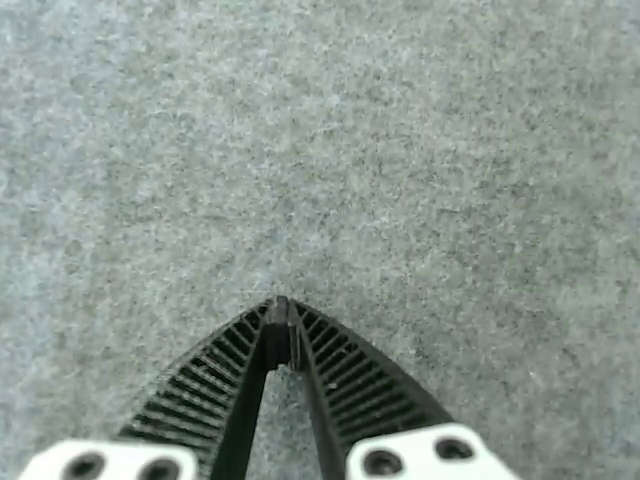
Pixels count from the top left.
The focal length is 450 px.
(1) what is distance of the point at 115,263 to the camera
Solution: ~137 mm
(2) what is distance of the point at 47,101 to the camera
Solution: ~142 mm
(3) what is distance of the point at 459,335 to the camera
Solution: ~135 mm
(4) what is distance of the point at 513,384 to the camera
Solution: ~133 mm
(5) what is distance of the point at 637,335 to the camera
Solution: ~134 mm
